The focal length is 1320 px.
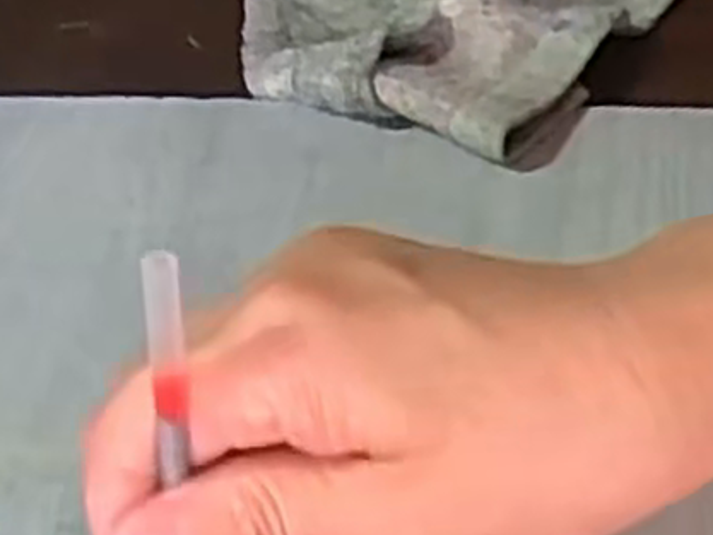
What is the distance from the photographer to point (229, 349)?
0.240 metres

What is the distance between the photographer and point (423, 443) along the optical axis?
0.234m

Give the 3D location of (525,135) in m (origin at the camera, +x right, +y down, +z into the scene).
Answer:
(0.055, -0.042, 0.421)

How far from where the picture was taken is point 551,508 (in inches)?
9.43

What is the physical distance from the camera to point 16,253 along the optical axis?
416 millimetres

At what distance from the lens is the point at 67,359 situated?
0.382 m

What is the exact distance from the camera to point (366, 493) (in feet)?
0.799

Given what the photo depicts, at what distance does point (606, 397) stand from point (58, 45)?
0.353 meters

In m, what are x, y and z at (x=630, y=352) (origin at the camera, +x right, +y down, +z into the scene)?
(0.050, 0.016, 0.236)

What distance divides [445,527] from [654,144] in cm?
22.1

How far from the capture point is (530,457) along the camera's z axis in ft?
0.771

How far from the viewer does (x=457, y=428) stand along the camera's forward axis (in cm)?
23.3

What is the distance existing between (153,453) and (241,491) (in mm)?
18

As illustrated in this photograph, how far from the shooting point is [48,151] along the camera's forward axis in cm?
44.8

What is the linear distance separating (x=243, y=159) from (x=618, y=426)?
23.0 cm

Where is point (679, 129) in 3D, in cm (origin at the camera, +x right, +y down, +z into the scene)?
(10.7, -4.6, 43.0)
